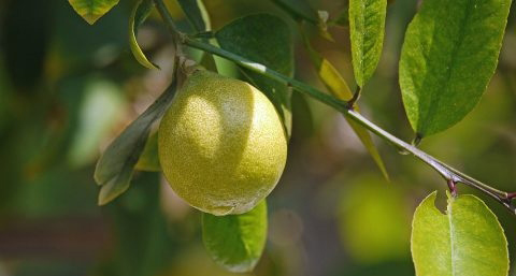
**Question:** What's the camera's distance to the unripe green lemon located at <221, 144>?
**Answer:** That's 64.6 centimetres.

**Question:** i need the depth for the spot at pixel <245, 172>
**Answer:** 65.0 centimetres from the camera.

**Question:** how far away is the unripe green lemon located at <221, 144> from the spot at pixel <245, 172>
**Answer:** ~1.6 centimetres

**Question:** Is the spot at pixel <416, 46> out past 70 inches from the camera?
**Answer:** no

